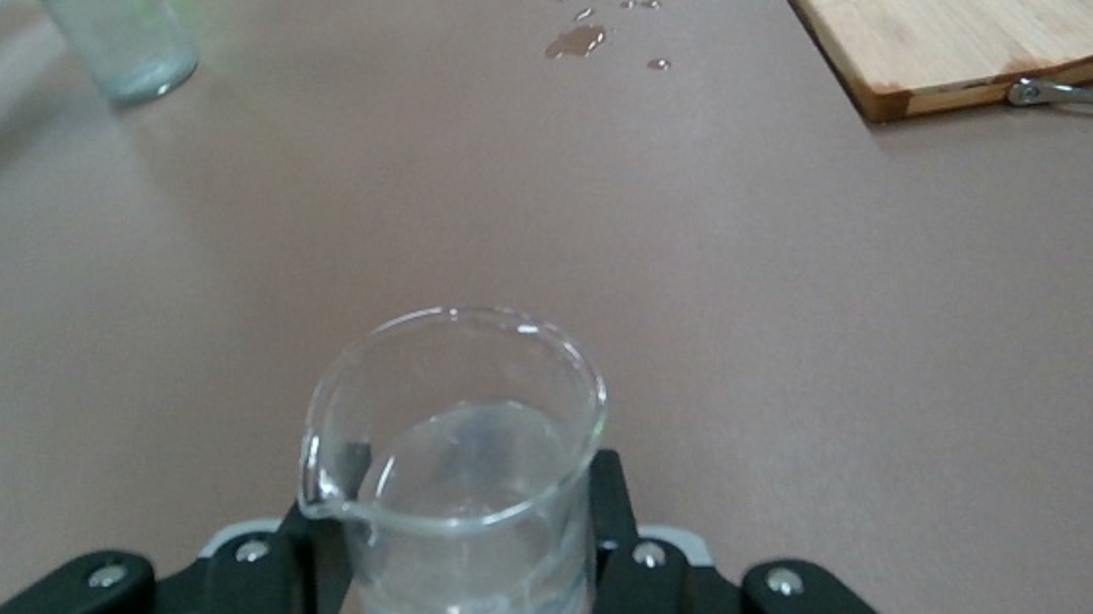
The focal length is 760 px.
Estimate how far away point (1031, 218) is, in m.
0.296
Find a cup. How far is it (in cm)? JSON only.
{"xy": [454, 427], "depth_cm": 18.5}
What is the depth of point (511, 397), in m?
0.194
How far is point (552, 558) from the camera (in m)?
0.135
